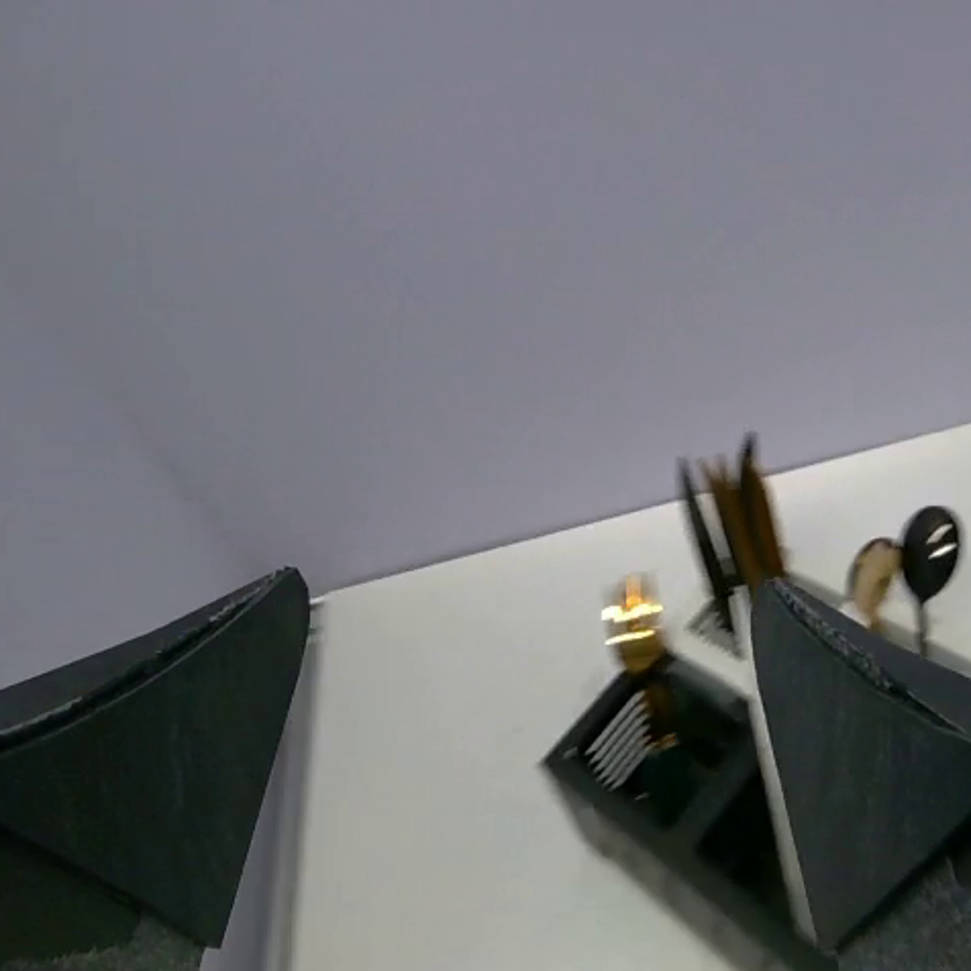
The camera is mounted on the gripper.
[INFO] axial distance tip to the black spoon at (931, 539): 19.3 cm.
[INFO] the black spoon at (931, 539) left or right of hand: Right.
